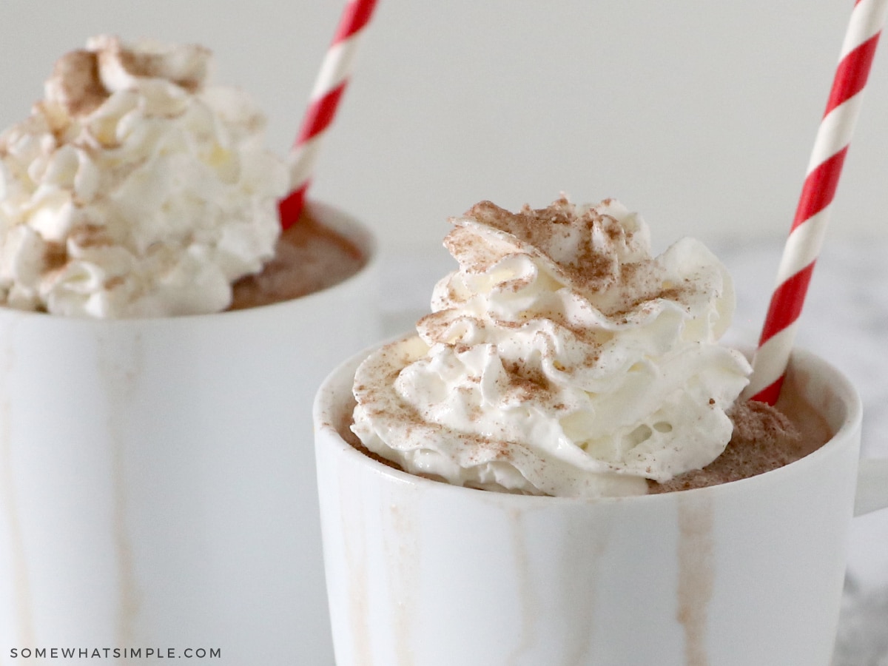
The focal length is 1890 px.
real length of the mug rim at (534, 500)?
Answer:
about 8.3 centimetres
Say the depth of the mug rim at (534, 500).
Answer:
about 27.6 centimetres
